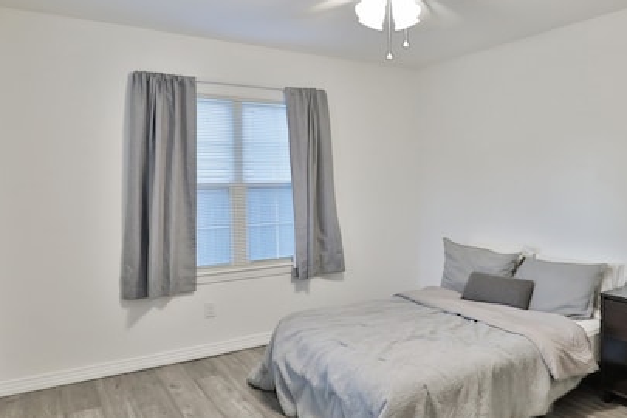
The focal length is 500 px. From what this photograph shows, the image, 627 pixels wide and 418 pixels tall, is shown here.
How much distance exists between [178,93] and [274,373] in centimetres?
210

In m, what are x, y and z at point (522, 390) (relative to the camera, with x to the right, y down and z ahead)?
(1.08, 0.94, 2.53)

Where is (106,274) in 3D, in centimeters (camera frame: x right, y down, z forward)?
(-144, 45, 371)

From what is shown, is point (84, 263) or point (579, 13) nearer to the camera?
point (579, 13)

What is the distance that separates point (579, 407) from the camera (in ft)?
9.37

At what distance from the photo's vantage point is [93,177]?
3.64 m

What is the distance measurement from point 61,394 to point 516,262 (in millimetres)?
3200

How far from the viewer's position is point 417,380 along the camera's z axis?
2.29m

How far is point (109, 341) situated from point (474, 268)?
8.86 ft

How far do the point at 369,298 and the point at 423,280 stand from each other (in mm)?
626

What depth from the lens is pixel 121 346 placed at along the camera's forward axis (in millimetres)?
3774

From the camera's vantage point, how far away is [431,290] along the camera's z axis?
3815 mm

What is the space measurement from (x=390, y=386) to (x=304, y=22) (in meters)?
2.42

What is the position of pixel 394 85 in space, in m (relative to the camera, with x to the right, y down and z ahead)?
(0.80, -1.22, 4.79)

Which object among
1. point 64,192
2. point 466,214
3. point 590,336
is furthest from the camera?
point 466,214

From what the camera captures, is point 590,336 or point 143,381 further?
point 143,381

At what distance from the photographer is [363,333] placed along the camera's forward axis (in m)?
2.87

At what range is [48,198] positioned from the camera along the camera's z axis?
354 cm

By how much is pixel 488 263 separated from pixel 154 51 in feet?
9.68

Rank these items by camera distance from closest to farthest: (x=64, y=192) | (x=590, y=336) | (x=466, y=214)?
(x=590, y=336) < (x=64, y=192) < (x=466, y=214)

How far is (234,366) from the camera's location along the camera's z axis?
3.81 m

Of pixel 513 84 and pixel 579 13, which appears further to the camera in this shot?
pixel 513 84

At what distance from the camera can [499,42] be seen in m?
3.83
